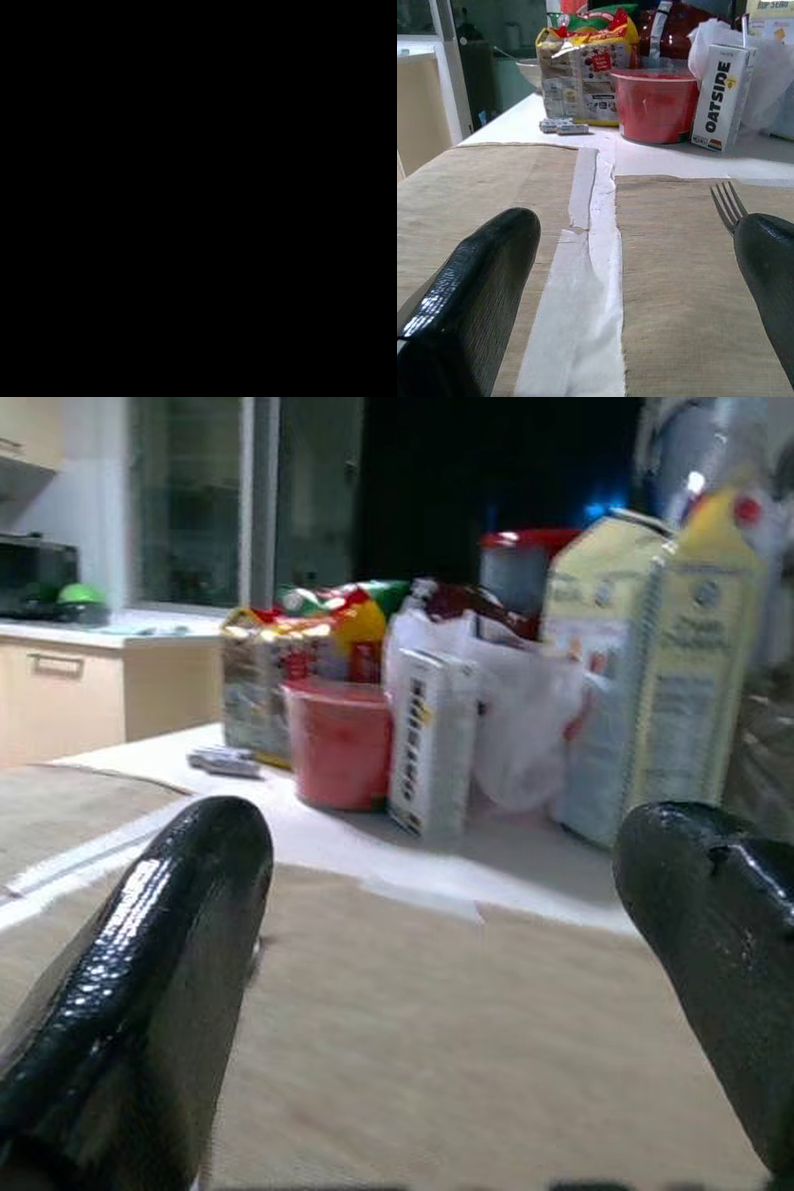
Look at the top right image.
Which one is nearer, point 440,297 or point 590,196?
point 440,297

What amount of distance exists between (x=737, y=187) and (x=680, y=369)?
0.210 metres

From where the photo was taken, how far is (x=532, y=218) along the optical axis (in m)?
0.099

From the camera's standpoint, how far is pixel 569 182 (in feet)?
1.069

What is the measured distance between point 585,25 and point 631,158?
29.9cm

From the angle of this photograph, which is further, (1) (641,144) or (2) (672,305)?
(1) (641,144)

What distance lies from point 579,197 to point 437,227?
0.376 feet

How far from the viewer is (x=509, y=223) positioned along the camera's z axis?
8.8 centimetres

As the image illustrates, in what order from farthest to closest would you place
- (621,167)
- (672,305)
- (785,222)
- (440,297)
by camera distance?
(621,167)
(672,305)
(785,222)
(440,297)

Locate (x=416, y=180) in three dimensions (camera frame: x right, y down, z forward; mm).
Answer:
(-176, -18, 334)

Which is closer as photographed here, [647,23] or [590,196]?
[590,196]

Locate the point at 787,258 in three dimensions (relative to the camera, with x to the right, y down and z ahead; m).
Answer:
(0.044, 0.014, 0.074)

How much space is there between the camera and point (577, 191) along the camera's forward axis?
30.9cm

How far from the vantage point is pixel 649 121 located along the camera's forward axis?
1.380 ft

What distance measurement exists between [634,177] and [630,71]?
183 millimetres

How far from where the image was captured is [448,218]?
0.879 feet

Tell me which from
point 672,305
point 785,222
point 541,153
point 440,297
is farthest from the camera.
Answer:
point 541,153

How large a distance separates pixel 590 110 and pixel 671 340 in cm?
41.3

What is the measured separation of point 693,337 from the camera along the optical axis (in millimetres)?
159

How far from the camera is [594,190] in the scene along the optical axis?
1.018ft

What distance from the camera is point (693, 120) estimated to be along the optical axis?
41.9 centimetres

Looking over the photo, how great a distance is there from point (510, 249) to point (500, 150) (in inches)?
13.91

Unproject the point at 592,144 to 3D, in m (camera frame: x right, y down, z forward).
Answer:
(-0.004, -0.069, 0.433)
